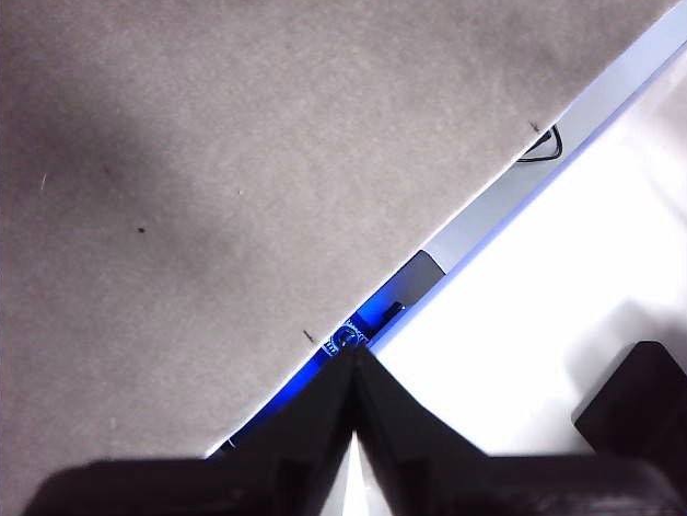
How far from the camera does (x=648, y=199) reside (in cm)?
37.2

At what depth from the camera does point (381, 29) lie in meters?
0.33

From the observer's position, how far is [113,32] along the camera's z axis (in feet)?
0.92

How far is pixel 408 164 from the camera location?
320 mm

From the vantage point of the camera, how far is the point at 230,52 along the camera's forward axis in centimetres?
29.7

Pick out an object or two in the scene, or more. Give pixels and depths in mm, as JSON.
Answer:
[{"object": "dark grey matte table", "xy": [212, 171], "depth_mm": 284}]

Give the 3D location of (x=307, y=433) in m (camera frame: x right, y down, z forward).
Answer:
(-0.006, 0.030, 0.085)

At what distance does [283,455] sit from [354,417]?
40mm

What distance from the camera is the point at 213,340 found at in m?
0.27

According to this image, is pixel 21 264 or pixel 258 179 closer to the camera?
pixel 21 264

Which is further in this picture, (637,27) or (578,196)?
(637,27)

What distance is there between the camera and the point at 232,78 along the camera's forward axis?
295mm

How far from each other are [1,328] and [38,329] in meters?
0.02

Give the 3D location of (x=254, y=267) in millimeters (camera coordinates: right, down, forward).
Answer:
(-51, 6, 283)

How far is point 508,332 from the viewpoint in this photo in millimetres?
322

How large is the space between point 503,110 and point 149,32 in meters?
0.23

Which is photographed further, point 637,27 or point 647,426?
point 637,27
